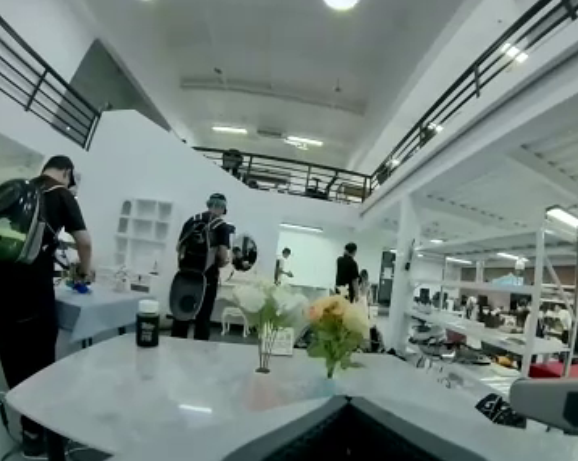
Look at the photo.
estimated depth of the surface at column 223, row 68	5.36 m
larger camera distance the surface at column 394, row 303 or the surface at column 439, row 353	The surface at column 394, row 303
the surface at column 420, row 395 observed depth	0.53 m
the surface at column 396, row 157 camera depth	4.59 m
depth reading for the surface at column 420, row 331	2.62 m
the surface at column 394, row 303–the surface at column 152, row 339 distance	3.01 m
